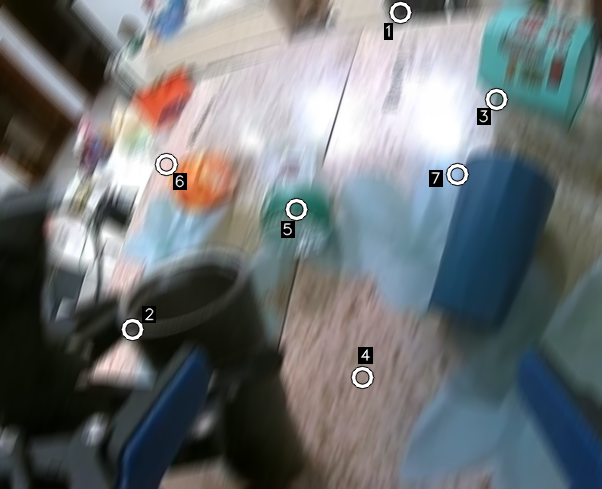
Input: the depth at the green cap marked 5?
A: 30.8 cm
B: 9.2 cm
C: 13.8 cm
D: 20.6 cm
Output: A
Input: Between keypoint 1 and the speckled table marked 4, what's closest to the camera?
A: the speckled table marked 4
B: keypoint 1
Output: A
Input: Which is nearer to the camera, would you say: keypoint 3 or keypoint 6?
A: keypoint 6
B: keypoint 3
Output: B
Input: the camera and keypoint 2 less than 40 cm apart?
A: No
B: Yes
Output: B
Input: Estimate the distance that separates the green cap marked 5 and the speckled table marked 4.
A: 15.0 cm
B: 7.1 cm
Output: A
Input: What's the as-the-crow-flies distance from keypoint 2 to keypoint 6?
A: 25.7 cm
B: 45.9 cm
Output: B
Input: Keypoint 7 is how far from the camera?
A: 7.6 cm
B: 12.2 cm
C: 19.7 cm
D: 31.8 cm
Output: D
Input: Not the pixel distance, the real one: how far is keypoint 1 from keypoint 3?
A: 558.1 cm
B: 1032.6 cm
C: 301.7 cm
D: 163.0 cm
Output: D
